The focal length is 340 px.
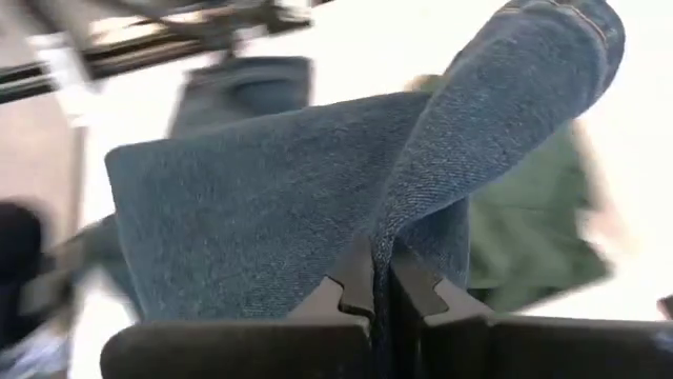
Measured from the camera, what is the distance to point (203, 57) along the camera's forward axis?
0.69m

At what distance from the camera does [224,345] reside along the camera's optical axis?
3.4cm

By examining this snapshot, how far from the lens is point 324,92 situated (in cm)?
62.5

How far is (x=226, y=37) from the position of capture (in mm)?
673

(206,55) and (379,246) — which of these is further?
(206,55)

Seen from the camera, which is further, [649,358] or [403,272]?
[403,272]

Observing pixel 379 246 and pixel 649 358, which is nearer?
pixel 649 358

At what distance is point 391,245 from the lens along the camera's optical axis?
0.09 meters

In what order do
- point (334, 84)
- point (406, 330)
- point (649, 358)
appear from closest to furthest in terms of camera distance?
point (649, 358) → point (406, 330) → point (334, 84)

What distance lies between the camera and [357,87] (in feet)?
2.04

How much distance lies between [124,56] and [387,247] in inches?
31.46

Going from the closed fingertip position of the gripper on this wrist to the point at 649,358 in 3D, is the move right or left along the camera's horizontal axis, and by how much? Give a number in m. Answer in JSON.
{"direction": "right", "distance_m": 0.021}

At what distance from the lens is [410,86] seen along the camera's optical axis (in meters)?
0.61

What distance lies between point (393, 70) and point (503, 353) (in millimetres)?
656

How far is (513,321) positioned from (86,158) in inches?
28.54

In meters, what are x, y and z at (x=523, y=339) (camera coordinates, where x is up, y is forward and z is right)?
(-0.015, 0.034, 0.019)

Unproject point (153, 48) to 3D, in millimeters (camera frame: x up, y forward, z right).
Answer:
(293, 692, -380)

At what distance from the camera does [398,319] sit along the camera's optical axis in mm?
73

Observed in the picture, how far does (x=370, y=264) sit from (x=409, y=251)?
0.047ft

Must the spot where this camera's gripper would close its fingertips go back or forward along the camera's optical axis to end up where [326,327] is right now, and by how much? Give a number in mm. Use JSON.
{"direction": "back", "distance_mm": 75}

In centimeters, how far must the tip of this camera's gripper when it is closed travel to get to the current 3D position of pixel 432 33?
68.0

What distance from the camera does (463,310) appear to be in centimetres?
6.0

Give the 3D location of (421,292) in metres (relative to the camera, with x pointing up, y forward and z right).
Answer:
(-0.020, 0.067, 0.017)

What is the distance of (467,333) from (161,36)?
0.83 meters

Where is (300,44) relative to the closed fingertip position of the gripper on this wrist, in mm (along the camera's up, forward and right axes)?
(317, 580, -87)

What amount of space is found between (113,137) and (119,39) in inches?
9.01

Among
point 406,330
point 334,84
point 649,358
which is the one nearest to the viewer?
point 649,358
